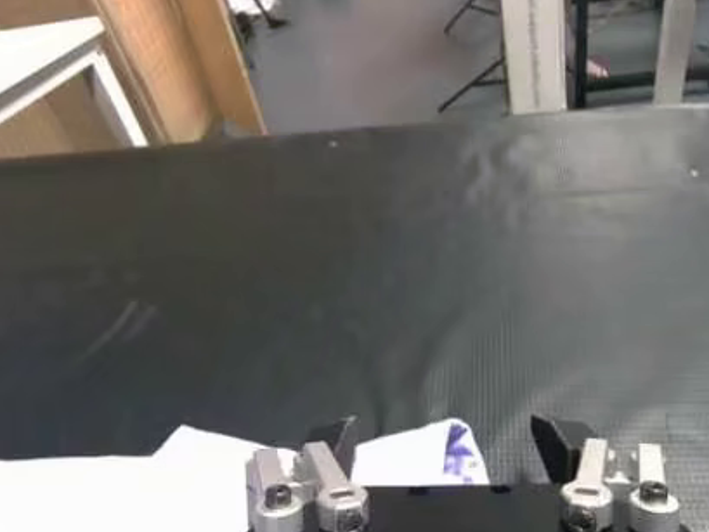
The camera is separated from the spot at <110, 7> by 6.3 feet.
From the viewpoint of this photo, the spot at <56, 38> is 3.7 feet away.
Checking the spot at <425, 90> against the spot at <276, 343>, the one with less depth is the spot at <276, 343>.
The estimated depth of the spot at <288, 40> from the camera is 12.0 feet.
